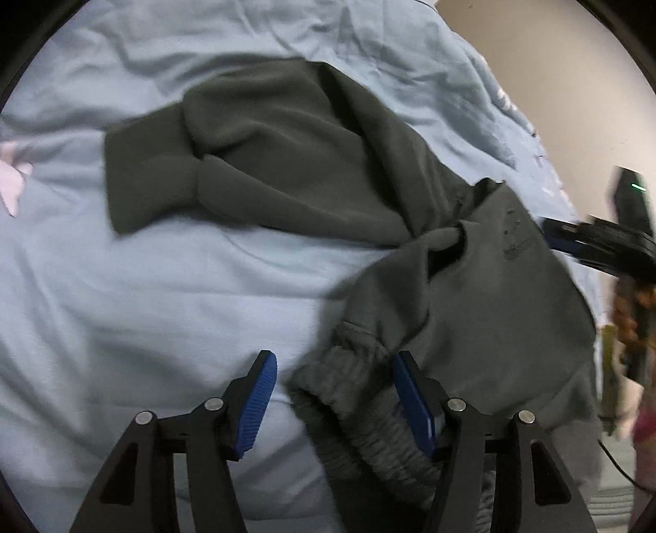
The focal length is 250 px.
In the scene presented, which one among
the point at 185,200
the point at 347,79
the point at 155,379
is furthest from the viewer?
the point at 347,79

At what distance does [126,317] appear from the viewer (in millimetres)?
88

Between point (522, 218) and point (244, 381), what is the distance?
24.5cm

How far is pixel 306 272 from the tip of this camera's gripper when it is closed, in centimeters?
4.4

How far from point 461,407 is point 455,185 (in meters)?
0.21

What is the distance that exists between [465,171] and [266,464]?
0.32 meters

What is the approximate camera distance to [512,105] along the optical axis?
17.90 inches

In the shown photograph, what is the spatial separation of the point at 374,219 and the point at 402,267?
45mm

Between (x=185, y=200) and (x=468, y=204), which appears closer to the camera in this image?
(x=185, y=200)

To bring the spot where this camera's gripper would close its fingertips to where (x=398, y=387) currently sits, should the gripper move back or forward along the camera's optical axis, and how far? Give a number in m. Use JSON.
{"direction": "back", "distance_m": 0.031}

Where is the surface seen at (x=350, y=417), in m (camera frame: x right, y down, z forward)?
(0.009, 0.059, 0.105)

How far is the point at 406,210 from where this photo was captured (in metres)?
0.17

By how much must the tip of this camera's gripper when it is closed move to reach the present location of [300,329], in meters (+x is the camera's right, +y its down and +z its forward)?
(-0.015, -0.014, -0.008)

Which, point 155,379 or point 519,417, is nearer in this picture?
point 519,417

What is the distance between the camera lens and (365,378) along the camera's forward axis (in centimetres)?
11.2

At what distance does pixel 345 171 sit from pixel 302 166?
32 millimetres

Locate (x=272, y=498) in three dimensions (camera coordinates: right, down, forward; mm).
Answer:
(-30, 106, 92)

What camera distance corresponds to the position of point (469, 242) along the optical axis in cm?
14.2

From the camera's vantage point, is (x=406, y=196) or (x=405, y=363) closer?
(x=405, y=363)

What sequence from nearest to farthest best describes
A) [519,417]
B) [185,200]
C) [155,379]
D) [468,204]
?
[519,417] → [155,379] → [185,200] → [468,204]

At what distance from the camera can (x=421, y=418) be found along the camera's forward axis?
7.1 centimetres

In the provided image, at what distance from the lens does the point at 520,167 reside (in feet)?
1.19

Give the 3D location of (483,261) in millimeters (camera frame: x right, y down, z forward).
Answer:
(104, -18, 151)

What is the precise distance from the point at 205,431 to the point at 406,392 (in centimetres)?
7.3

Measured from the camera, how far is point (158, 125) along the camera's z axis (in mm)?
105

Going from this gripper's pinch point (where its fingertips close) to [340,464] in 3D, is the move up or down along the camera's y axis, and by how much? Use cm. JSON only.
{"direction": "down", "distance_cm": 5.4}

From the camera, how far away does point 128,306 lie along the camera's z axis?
0.09 metres
